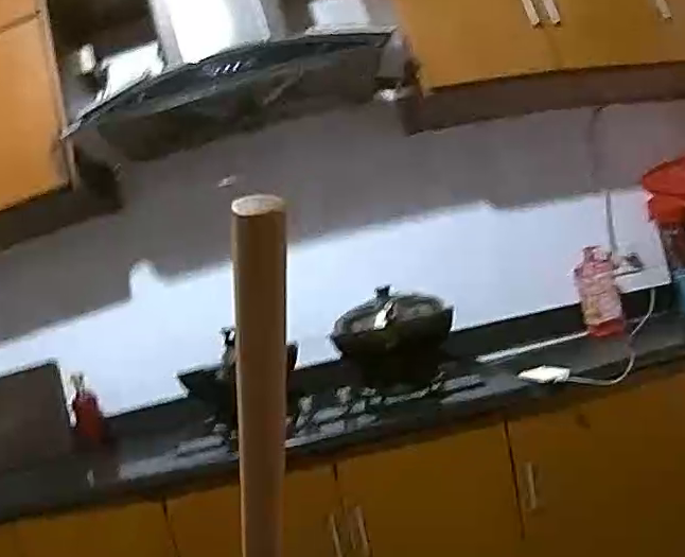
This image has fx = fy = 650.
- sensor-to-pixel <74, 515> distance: 4.3 feet
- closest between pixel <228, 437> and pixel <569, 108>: pixel <228, 437>
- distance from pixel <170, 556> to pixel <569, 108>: 5.8 feet
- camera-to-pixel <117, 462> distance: 5.0 feet
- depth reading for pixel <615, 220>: 6.5 feet
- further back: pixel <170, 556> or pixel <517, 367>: pixel <517, 367>
